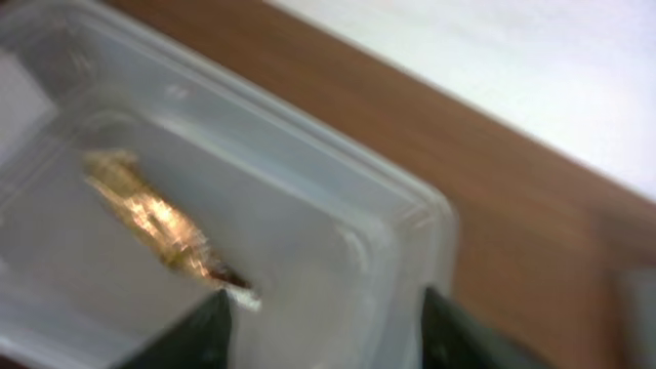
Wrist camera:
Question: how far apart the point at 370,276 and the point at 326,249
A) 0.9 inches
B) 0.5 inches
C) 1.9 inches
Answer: C

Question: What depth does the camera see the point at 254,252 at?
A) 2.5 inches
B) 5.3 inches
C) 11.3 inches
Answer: C

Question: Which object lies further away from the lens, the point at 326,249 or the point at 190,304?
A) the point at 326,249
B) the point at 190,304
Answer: A

